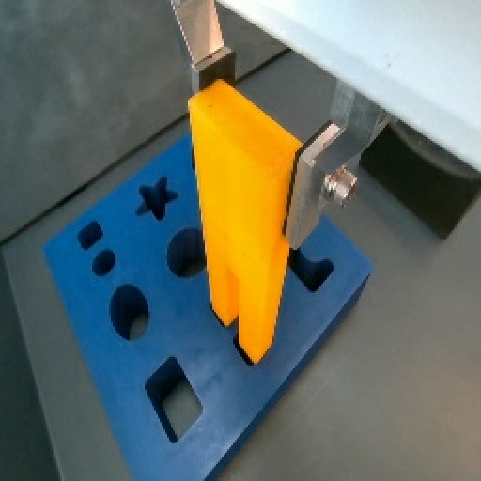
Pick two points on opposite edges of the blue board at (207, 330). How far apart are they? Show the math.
Real span ≈ 23.9 cm
Edges: (74, 223), (282, 390)
Span in the image = sqrt((282 - 74)^2 + (390 - 223)^2) = 267 px
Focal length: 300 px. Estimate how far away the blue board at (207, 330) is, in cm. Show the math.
Distance from the camera = focal length * real span / span in the image = 300 * 23.9 / 267 = 26.9 cm
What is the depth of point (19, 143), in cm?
35.7
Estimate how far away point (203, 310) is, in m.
0.254
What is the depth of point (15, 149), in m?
0.356
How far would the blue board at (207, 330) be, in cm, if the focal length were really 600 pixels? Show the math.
Distance from the camera = focal length * real span / span in the image = 600 * 23.9 / 267 = 53.7 cm
